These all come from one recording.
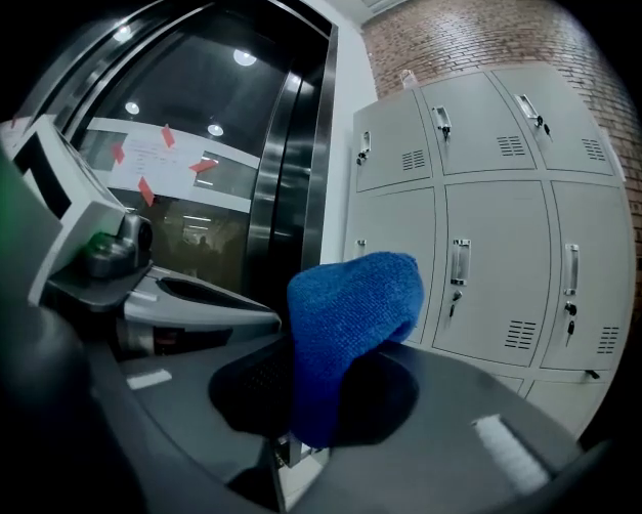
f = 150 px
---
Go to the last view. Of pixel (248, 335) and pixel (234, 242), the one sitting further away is pixel (234, 242).
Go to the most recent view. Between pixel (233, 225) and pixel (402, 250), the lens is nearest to pixel (402, 250).
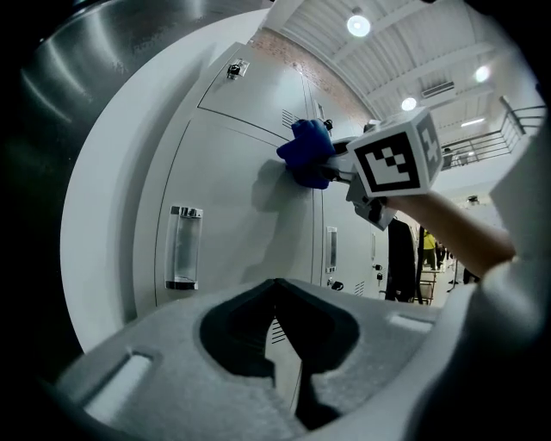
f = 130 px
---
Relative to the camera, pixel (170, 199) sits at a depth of 14.2 cm.
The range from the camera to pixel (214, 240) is 16.6 cm.
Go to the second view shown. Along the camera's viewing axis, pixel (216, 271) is 16.2 cm out.
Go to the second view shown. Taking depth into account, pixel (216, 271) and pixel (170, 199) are 11.5 cm apart.
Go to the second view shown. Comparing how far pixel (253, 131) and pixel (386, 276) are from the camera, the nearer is pixel (253, 131).
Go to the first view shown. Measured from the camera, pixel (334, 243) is 59.3 cm away.
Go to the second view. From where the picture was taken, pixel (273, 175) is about 22.7 cm away.
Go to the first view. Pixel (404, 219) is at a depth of 40.0 cm.
